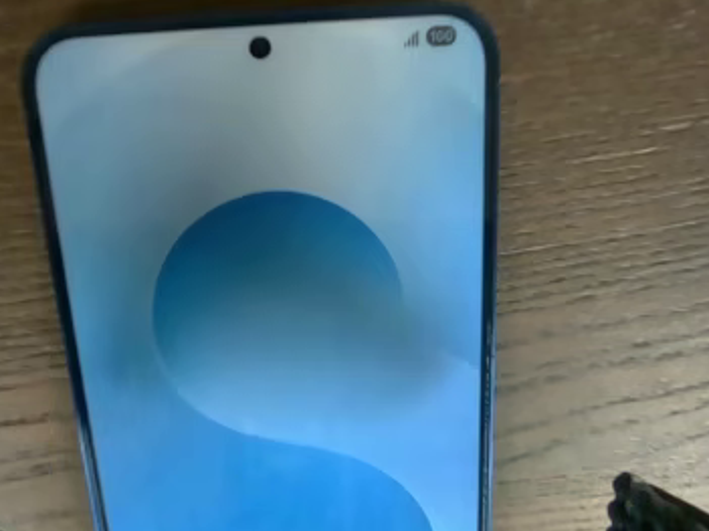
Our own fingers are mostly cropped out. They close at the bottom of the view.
In the direction the gripper is pointing, how far off is the phone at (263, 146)?
Options: 0.8 inches | 1.4 inches | 0.5 inches

1.4 inches

With depth held fixed, what translation aligns the gripper with the phone?
Options: left by 0.3 inches; down by 1.8 inches | left by 0.3 inches; up by 1.8 inches

left by 0.3 inches; up by 1.8 inches

